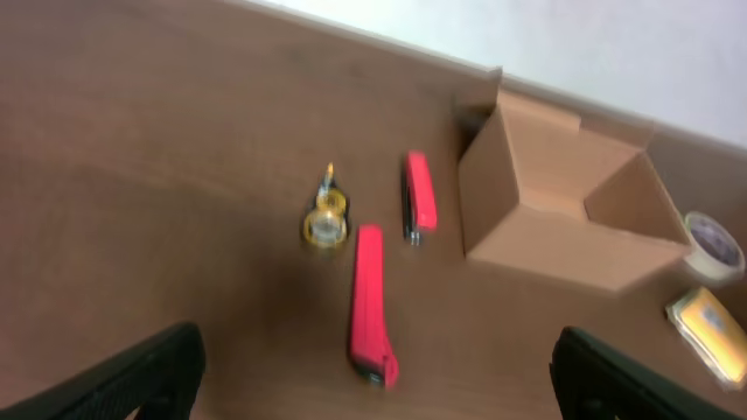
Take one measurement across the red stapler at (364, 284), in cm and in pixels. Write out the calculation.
True size ≈ 13.4 cm
Opposite edges: (358, 230), (376, 381)
Size in the image = √((376 − 358)² + (381 − 230)²) = 152 px
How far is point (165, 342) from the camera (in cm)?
8.0
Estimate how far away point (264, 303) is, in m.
0.30
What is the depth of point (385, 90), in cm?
52.4
